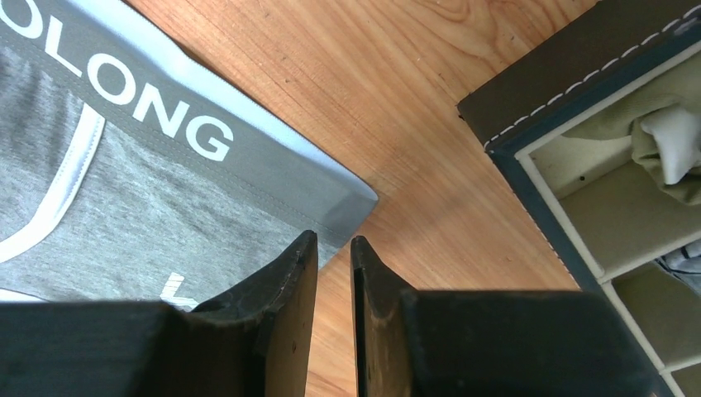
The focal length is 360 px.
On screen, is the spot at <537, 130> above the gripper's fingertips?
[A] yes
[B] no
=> A
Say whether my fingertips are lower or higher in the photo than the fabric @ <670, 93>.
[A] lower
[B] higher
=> A
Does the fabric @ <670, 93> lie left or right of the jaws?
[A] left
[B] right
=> B
